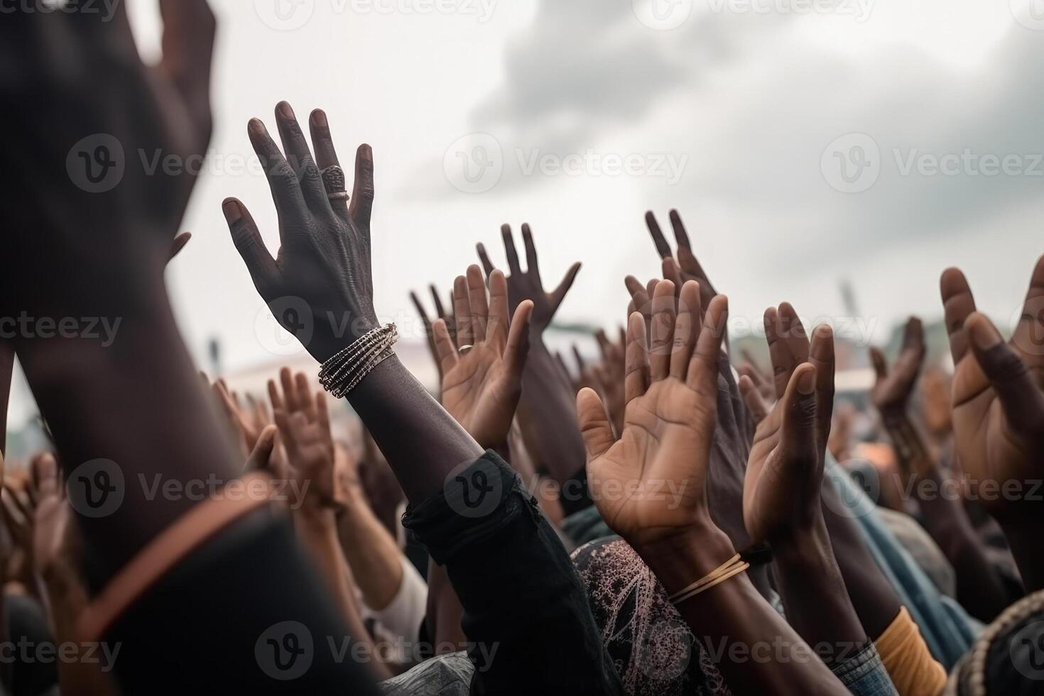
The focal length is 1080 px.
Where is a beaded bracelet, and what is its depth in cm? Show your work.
Location: (357, 360)
Edges: (324, 388), (395, 328)
Size in the image = sqrt((395 - 324)^2 + (388 - 328)^2) = 93 px
Real size ≈ 6.8 cm
Depth = focal length * real size / size in the image = 1080 * 6.8 / 93 = 79.0 cm
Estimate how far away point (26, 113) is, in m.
0.558
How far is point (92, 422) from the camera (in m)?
0.562
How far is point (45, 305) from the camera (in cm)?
56.1
